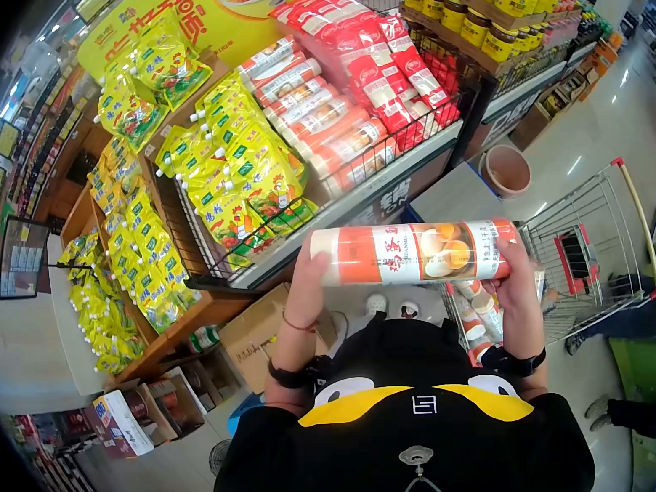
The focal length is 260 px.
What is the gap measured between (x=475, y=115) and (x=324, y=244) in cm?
80.9

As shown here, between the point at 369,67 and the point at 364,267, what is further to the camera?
the point at 369,67

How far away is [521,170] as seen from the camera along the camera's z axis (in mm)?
1033

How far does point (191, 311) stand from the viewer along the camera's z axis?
73.2 cm

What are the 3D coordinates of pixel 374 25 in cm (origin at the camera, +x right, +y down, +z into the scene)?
(12.7, -69.9, 58.6)

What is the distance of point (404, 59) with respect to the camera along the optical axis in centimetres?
62.2

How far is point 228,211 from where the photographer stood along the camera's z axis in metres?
0.706

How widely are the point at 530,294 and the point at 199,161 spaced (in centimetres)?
87.8

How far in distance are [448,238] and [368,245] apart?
8.8cm

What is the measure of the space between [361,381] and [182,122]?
842 millimetres

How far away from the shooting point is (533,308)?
24.2cm

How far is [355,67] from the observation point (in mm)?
616

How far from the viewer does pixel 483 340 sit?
2.293 ft

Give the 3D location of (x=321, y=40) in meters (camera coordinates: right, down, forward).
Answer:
(-0.038, -0.635, 0.618)

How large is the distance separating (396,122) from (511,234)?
528mm

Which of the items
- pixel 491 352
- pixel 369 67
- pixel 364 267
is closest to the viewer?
pixel 364 267

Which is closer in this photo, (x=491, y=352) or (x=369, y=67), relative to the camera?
(x=491, y=352)

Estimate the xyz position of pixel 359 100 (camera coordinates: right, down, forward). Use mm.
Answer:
(87, -443, 695)

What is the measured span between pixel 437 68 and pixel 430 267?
794mm

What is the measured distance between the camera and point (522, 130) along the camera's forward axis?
1296mm

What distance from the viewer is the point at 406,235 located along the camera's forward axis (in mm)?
272

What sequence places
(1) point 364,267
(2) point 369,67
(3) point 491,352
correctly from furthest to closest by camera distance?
(2) point 369,67
(3) point 491,352
(1) point 364,267

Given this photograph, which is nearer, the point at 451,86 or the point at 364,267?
the point at 364,267
